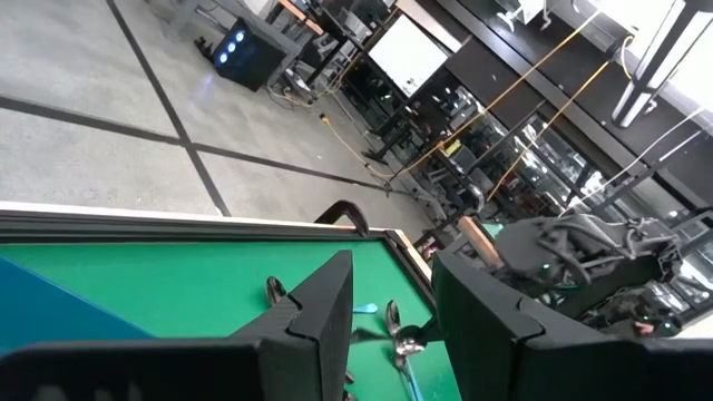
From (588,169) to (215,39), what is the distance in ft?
13.80

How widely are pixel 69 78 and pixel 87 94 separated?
98 millimetres

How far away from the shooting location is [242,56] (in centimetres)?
295.2

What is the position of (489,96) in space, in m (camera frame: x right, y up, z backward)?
(1.669, 1.389, -4.641)

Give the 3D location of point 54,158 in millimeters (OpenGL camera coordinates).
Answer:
(-1125, 167, -1312)

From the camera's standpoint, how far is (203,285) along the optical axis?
15.52 inches

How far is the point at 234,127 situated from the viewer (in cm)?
254.3

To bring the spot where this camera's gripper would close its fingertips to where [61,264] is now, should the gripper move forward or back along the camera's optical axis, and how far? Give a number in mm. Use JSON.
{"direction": "forward", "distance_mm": 193}

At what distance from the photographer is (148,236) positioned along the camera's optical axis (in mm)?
379

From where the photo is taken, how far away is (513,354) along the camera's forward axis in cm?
6.1

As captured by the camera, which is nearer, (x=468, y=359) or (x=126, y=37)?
(x=468, y=359)

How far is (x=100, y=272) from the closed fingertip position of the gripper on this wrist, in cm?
32.6

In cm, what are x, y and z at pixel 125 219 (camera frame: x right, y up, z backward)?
(-23.8, -1.6, -36.2)

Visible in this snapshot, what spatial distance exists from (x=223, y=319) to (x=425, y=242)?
2.46m

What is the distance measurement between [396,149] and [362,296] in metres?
4.61

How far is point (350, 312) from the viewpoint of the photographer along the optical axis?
0.305ft

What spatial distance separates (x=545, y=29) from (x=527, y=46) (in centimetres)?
27.3

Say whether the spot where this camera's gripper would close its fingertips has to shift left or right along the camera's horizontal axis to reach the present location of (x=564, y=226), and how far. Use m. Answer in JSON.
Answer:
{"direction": "right", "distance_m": 0.222}

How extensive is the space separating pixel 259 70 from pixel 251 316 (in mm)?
3115

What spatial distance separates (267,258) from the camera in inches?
19.93

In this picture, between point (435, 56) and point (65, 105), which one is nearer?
point (65, 105)

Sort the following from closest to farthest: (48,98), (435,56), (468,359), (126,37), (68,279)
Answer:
1. (468,359)
2. (68,279)
3. (48,98)
4. (126,37)
5. (435,56)

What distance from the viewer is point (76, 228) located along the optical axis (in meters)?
0.32

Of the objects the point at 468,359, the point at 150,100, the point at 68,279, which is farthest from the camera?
the point at 150,100

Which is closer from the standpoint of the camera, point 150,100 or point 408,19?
point 150,100

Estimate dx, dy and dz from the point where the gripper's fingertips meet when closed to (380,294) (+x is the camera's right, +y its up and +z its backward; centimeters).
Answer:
(2.8, -15.0, -56.6)

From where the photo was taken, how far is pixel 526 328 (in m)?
0.06
